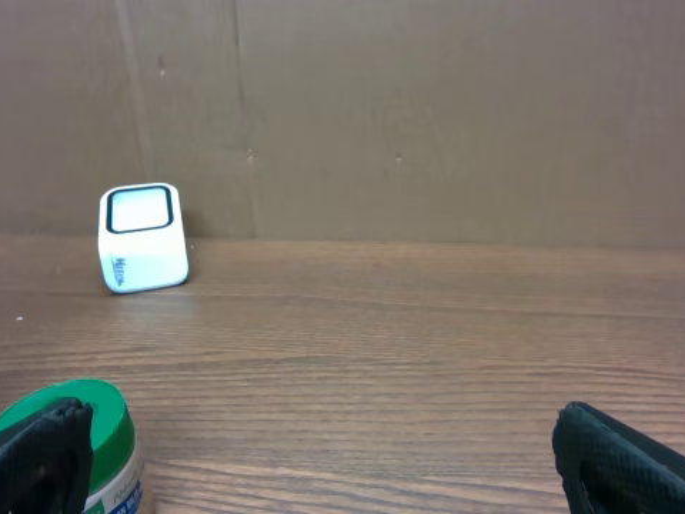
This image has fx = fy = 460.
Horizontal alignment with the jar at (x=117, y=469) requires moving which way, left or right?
Should be left.
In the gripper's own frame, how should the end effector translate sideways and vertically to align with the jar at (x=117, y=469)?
It's 108 millimetres to the left and 120 millimetres down.
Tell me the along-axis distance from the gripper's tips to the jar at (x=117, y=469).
Estimated 91 millimetres.
